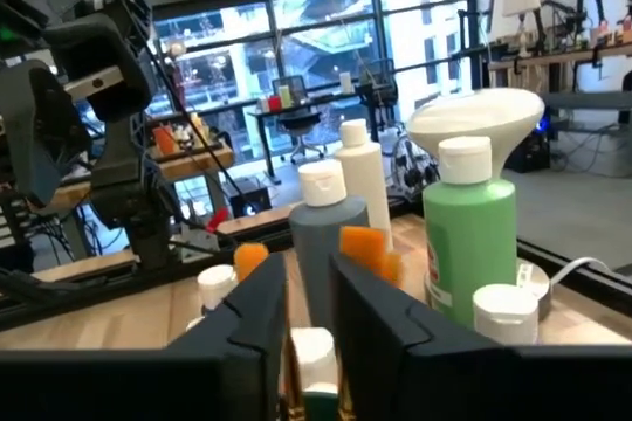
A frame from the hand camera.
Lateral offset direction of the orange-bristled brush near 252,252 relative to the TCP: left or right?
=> left
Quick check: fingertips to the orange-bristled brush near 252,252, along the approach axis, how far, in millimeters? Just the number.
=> 12
